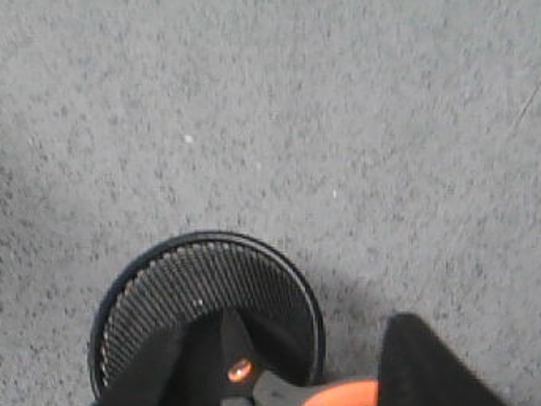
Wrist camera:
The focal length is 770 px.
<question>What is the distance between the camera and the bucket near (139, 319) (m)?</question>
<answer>0.319 m</answer>
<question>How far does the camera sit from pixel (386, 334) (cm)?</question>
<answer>10.6 cm</answer>
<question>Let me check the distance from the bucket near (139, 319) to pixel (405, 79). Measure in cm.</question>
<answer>21.7 cm</answer>
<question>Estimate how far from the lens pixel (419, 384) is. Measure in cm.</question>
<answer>9.1 cm</answer>
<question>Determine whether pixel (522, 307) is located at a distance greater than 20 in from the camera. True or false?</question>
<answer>false</answer>
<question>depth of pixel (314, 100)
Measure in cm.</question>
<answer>44.3 cm</answer>
